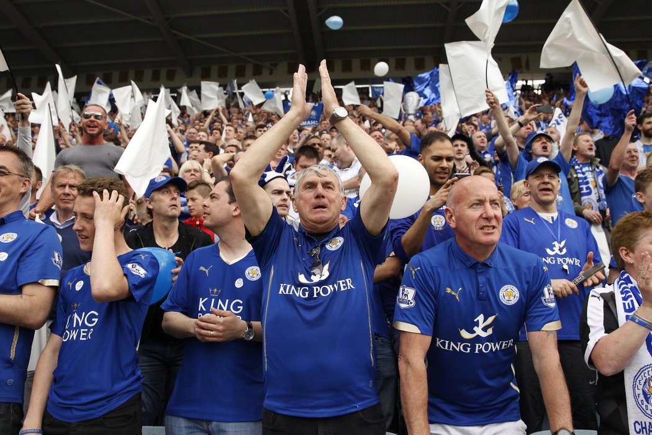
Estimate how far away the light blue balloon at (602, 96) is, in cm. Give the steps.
Edges: (588, 97), (614, 91)
Actual span ≈ 33.0 cm
Span in the image = √((614 - 588)² + (97 - 91)²) = 27 px
Focal length ≈ 540 px
Distance = focal length · actual span / span in the image = 540 · 33.0 / 27 = 660.0 cm
